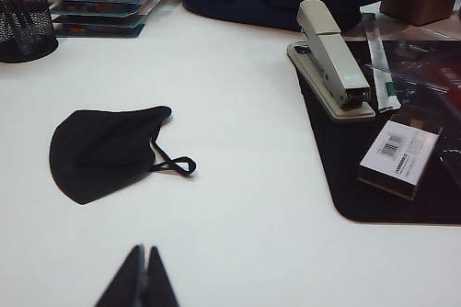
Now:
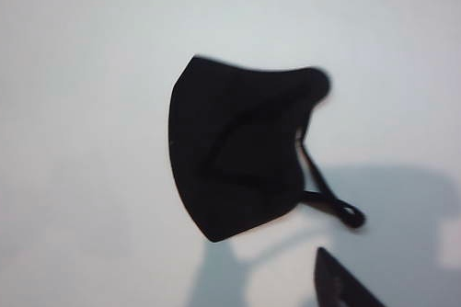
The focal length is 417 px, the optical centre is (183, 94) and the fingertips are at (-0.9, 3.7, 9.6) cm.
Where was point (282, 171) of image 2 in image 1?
[139, 156]
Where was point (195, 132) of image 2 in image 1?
[72, 146]
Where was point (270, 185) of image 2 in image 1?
[129, 165]
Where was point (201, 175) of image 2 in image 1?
[75, 167]
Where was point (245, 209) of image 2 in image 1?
[109, 181]
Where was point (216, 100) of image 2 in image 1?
[90, 128]
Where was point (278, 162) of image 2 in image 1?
[135, 152]
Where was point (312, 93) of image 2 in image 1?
[160, 116]
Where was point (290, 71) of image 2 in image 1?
[145, 109]
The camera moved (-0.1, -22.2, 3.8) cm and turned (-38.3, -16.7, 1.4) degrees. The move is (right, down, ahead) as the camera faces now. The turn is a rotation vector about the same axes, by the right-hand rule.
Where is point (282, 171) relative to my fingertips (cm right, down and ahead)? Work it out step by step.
Match in image 1: (139, 156)
Lens distortion: small
Without the rotation = (139, 156) rotated by (38.3, 16.7, -1.4) degrees = (267, -149)
Parallax in y = -149 - 171 = -320 px
Pixels from centre = -149 - 94 = -243 px
Depth = (focal length * move down - pixels from centre * move ahead) / parallax = (417 * (-22.2) - (-243) * 3.8) / (-320) = (-9257.4 - (-923.4)) / (-320) = -8334 / (-320) = 26.0 cm
Right of the camera = (x - centre x) * depth / focal length = (282 - 183) * 26.0 / 417 = 6.2 cm
Down from the camera = (y - centre y) * depth / focal length = (171 - 94) * 26.0 / 417 = 4.8 cm
Offset = (right, down, depth) - fingertips = (6.2, 4.8, 26.0) - (-0.9, 3.7, 9.6) = (7.1, 1.1, 16.4) cm
Between the fingers? no
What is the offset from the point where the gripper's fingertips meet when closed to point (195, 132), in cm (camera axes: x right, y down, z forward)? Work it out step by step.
Match in image 1: (72, 146)
Lens distortion: small
Without the rotation = (72, 146) rotated by (38.3, 16.7, -1.4) degrees = (191, -155)
Parallax in y = -155 - 132 = -287 px
Pixels from centre = -155 - 94 = -249 px
Depth = (focal length * move down - pixels from centre * move ahead) / parallax = (417 * (-22.2) - (-249) * 3.8) / (-287) = (-9257.4 - (-946.2)) / (-287) = -8311.2 / (-287) = 29.0 cm
Right of the camera = (x - centre x) * depth / focal length = (195 - 183) * 29.0 / 417 = 0.8 cm
Down from the camera = (y - centre y) * depth / focal length = (132 - 94) * 29.0 / 417 = 2.6 cm
Offset = (right, down, depth) - fingertips = (0.8, 2.6, 29.0) - (-0.9, 3.7, 9.6) = (1.7, -1.1, 19.4) cm
Between the fingers? no
